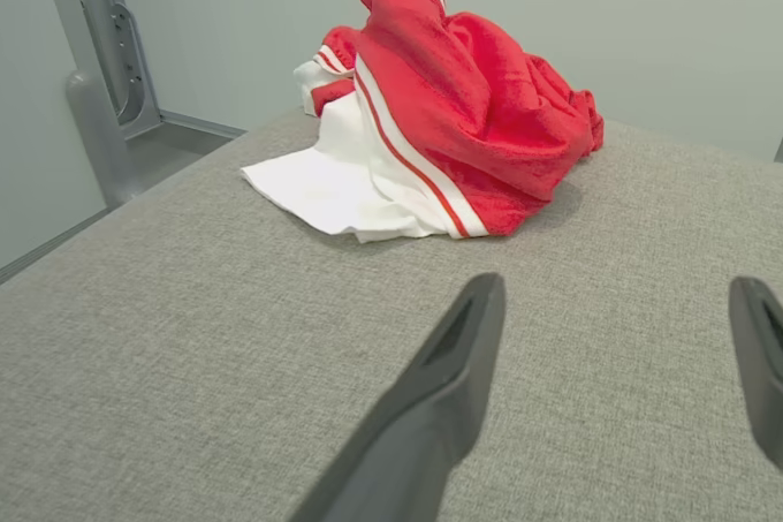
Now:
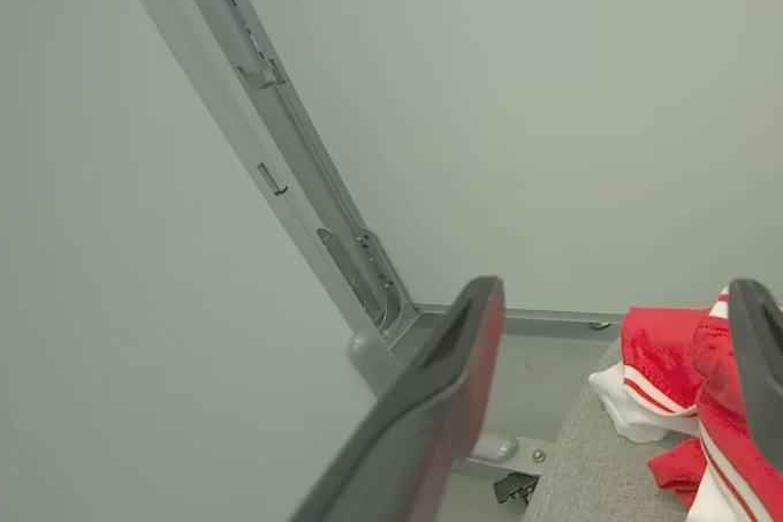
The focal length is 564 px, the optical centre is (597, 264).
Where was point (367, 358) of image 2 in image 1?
[87, 106]
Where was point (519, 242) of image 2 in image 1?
[291, 64]
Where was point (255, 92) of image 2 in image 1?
out of view
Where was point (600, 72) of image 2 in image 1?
out of view
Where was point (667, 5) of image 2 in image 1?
out of view
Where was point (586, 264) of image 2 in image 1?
hidden
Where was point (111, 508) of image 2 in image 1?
out of view
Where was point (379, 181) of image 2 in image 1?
out of view
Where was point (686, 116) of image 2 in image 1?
out of view
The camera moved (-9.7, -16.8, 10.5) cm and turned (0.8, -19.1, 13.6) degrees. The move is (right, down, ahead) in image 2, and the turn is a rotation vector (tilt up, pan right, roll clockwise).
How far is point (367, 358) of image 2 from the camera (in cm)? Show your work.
Same point in image 1: (87, 106)
Lens distortion: too large to triangulate
Depth by eye ≈ 65.7 cm
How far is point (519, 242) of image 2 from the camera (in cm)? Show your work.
Same point in image 1: (291, 64)
Lens distortion: small
Without the rotation = (291, 64) rotated by (-0.8, 19.1, -13.6) degrees = (472, 143)
Shift in y = 143 − 242 = -99 px
Pixels from centre = 143 − 264 = -121 px
Depth = (focal length × move down − pixels from centre × move ahead) ÷ shift = (564 × (-16.8) − (-121) × 10.5) ÷ (-99) = (-9475.2 − (-1270.5)) ÷ (-99) = -8204.7 ÷ (-99) = 82.9 cm
